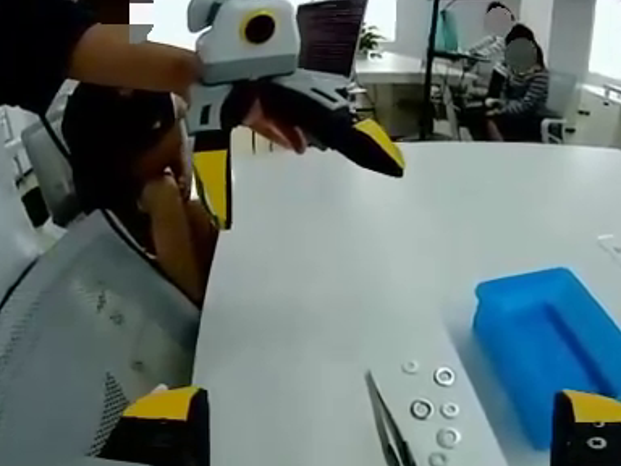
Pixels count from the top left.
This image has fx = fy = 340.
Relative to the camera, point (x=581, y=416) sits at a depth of 66 mm.
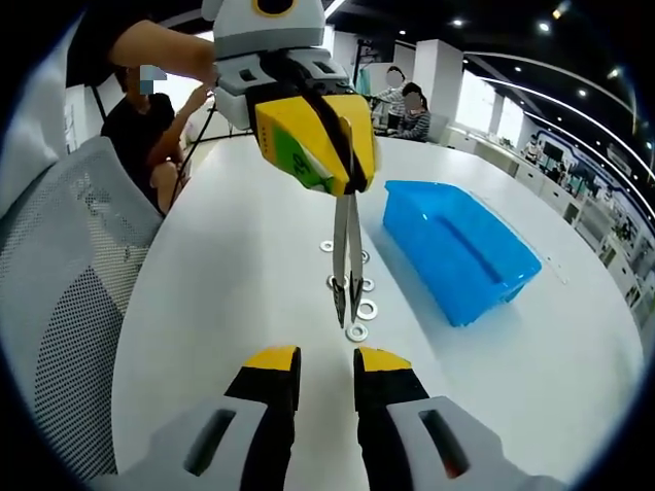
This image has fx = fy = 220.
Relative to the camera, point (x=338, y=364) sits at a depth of 124 mm.
